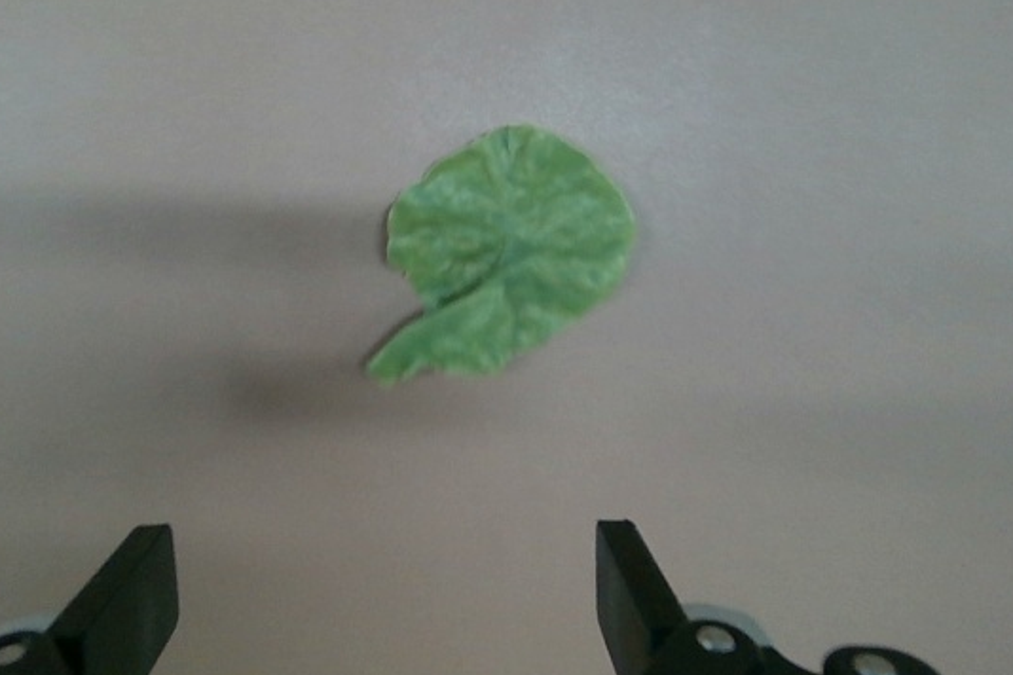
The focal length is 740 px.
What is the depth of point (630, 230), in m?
0.353
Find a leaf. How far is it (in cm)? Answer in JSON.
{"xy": [513, 236], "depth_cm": 35.6}
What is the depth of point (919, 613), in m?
0.374
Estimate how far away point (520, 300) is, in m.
0.359
